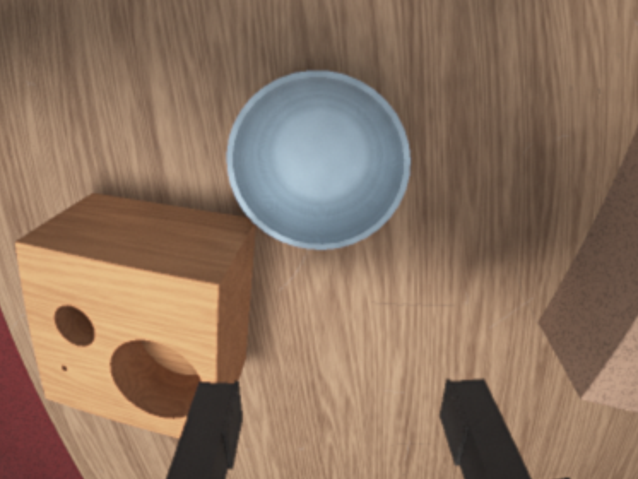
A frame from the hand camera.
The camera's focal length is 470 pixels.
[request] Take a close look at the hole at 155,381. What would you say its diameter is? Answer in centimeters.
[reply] 5.1 centimeters.
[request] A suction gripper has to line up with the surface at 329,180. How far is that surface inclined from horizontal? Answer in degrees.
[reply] 0°.
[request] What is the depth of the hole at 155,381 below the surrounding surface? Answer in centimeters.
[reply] 3.8 centimeters.
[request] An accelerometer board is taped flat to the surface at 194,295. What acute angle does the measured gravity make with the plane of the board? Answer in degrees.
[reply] 90°.
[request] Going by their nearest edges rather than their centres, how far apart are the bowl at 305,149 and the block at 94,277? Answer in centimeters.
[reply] 0.8 centimeters.
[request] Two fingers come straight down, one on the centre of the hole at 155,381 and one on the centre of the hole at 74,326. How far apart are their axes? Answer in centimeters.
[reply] 4.9 centimeters.
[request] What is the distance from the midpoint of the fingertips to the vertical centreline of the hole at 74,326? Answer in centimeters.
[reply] 13.2 centimeters.
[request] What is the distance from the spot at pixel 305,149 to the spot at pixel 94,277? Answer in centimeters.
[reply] 12.3 centimeters.
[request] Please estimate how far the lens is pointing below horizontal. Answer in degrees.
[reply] 67°.
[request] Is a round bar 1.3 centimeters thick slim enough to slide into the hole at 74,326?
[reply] Yep.
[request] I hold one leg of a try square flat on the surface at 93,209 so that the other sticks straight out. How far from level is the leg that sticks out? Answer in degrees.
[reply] 0°.
